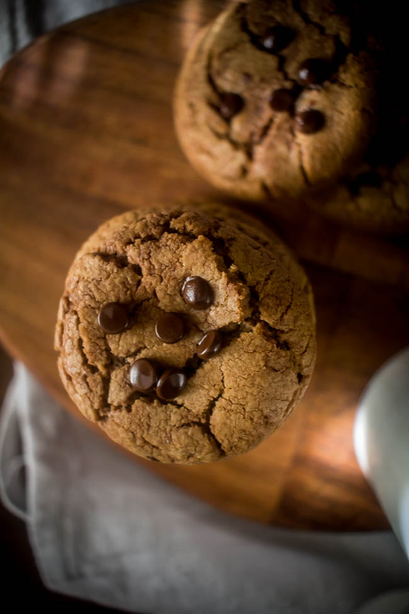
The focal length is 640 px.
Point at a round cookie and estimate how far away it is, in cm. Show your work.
Pixel: (212, 348)
Edges: (67, 278), (304, 388)
Apparent size = sqrt((304 - 67)^2 + (388 - 278)^2) = 261 px
True size ≈ 7.9 cm
Distance = focal length * true size / apparent size = 640 * 7.9 / 261 = 19.4 cm
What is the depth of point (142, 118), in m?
0.271
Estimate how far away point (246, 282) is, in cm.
18.7
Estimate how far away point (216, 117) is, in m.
0.222
